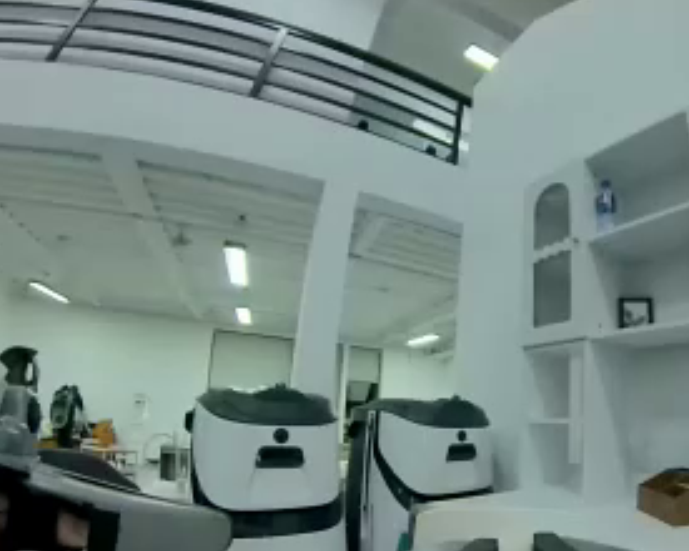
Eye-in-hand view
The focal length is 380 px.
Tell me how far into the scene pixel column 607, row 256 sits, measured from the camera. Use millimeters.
1023
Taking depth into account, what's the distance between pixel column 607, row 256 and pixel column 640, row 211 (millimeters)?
239
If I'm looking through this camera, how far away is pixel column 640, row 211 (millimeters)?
1045
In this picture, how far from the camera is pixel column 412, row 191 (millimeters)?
2575
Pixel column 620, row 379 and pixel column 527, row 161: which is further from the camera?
pixel column 527, row 161
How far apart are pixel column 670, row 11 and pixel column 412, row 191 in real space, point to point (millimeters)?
1800
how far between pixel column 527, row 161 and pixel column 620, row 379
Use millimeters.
1455
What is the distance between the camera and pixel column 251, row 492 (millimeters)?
1223
